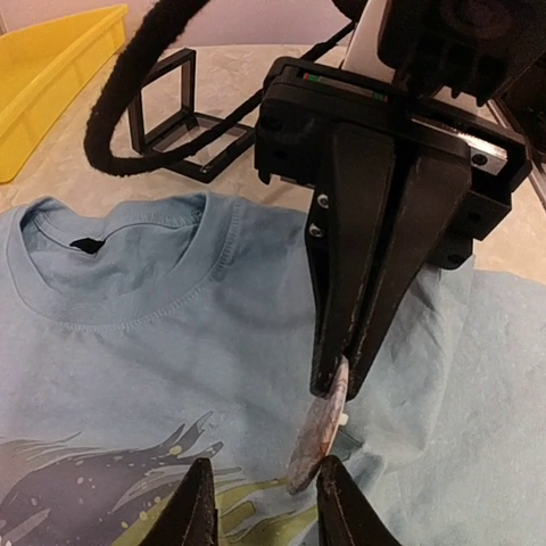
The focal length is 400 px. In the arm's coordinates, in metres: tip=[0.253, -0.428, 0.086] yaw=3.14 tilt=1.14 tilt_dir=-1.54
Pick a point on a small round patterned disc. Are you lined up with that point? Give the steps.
Small round patterned disc: pixel (316, 438)
Spot straight below the gripper: (276, 502)
Error right in the picture ≈ 0.014 m
Error up in the picture ≈ 0.008 m
Picture right, in the arm's axes = (cos(yaw), sin(yaw)) = (cos(3.14), sin(3.14)) = (-1.000, 0.002)
Picture up, in the arm's axes = (-sin(yaw), cos(yaw)) = (-0.002, -1.000)
Move = error right * picture right + error up * picture up = 0.014 * (-1.000, 0.002) + 0.008 * (-0.002, -1.000) = (-0.014, -0.008) m
Target = tip + move = (0.253, -0.428) + (-0.014, -0.008) = (0.239, -0.436) m
Distance to move = sqrt((-0.014)^2 + (-0.008)^2) = 0.016 m
Lined up (within 0.02 m)? 0.016 < 0.02, so yes
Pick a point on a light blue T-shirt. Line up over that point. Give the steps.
Light blue T-shirt: pixel (68, 374)
Spot straight below the gripper: (276, 502)
Error right in the picture ≈ -0.108 m
Error up in the picture ≈ 0.062 m
Picture right, in the arm's axes = (cos(yaw), sin(yaw)) = (cos(3.14), sin(3.14)) = (-1.000, 0.002)
Picture up, in the arm's axes = (-sin(yaw), cos(yaw)) = (-0.002, -1.000)
Move = error right * picture right + error up * picture up = -0.108 * (-1.000, 0.002) + 0.062 * (-0.002, -1.000) = (0.108, -0.062) m
Target = tip + move = (0.253, -0.428) + (0.108, -0.062) = (0.361, -0.490) m
Distance to move = sqrt(0.108^2 + (-0.062)^2) = 0.125 m
Lined up before moving (within 0.02 m)? 0.125 >= 0.02, so no
